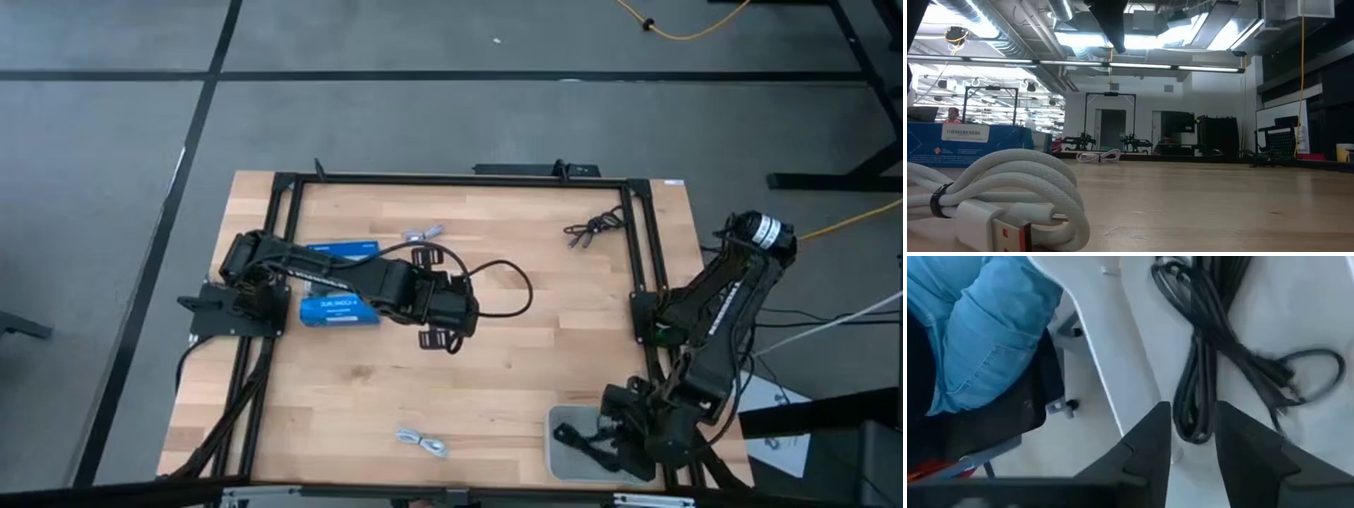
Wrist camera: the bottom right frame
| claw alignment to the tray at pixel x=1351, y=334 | 97 mm right; 10 mm up |
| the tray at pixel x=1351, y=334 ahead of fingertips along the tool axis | 72 mm |
